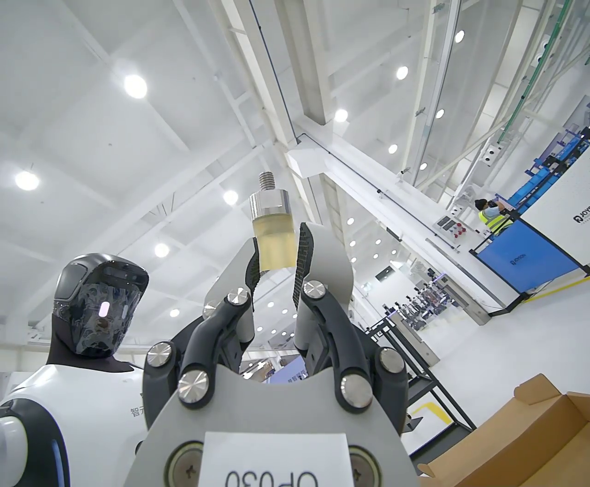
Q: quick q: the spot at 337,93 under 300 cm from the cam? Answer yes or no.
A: No.
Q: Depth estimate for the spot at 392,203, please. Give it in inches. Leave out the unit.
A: 155.3
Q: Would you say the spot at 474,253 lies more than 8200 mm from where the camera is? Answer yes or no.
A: No.
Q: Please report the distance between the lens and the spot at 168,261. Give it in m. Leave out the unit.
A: 4.202
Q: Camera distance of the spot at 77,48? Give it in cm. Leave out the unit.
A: 212.1
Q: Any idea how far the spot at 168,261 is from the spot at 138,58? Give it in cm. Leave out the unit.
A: 308.2
